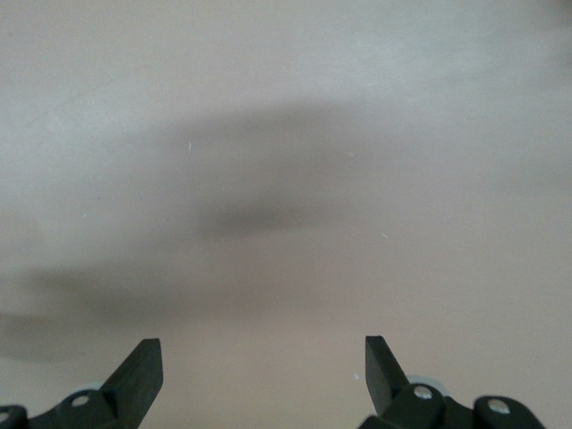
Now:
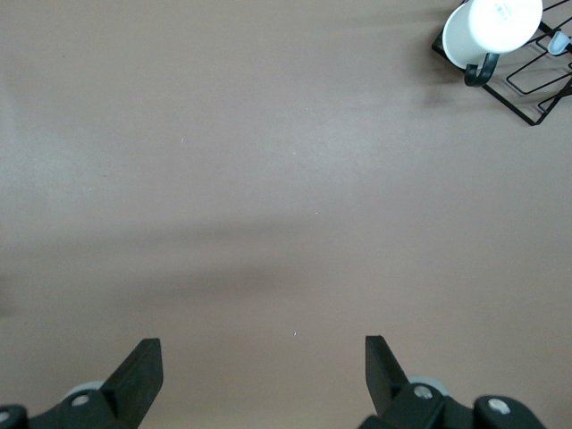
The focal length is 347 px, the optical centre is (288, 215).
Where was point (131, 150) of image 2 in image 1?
[124, 164]
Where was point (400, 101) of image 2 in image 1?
[530, 59]
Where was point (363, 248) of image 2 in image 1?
[451, 282]
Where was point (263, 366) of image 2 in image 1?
[317, 409]
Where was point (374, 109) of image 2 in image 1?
[481, 77]
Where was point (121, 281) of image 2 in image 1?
[141, 320]
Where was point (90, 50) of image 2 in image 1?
[40, 21]
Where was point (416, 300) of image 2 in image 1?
[523, 345]
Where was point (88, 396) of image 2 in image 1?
on the gripper
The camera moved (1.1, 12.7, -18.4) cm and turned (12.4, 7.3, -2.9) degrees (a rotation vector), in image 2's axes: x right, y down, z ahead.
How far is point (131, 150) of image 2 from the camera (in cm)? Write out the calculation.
In image 1: (124, 164)
Lens distortion: small
Corrected for the turn = (124, 164) rotated by (-12.4, -7.3, 2.9) degrees = (69, 229)
Shift in y = 229 - 150 = 79 px
Pixels from centre = 229 - 215 = 14 px
Depth = (focal length * move down - pixels from centre * move ahead) / shift = (347 * 12.7 - 14 * (-18.4)) / 79 = (4406.9 - (-257.6)) / 79 = 4664.5 / 79 = 59.0 cm
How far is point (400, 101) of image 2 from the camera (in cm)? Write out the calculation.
In image 1: (530, 59)
Lens distortion: small
Corrected for the turn = (530, 59) rotated by (-12.4, -7.3, 2.9) degrees = (462, 160)
Shift in x = 462 - 400 = 62 px
Pixels from centre = 462 - 288 = 174 px
Depth = (focal length * move right - pixels from centre * move ahead) / shift = (347 * 1.1 - 174 * (-18.4)) / 62 = (381.7 - (-3201.6)) / 62 = 3583.3 / 62 = 57.8 cm
